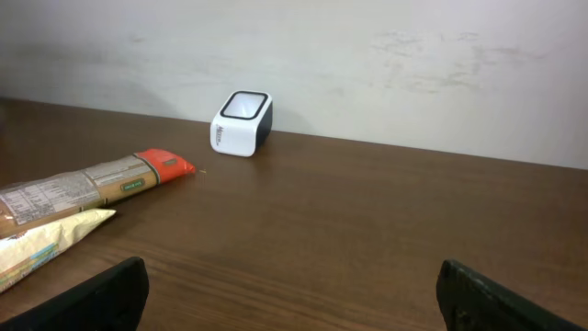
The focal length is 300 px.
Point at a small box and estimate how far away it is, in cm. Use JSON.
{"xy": [243, 119], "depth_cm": 53.6}
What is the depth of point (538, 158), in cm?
54.3
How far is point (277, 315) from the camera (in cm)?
27.0
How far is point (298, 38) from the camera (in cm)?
55.7
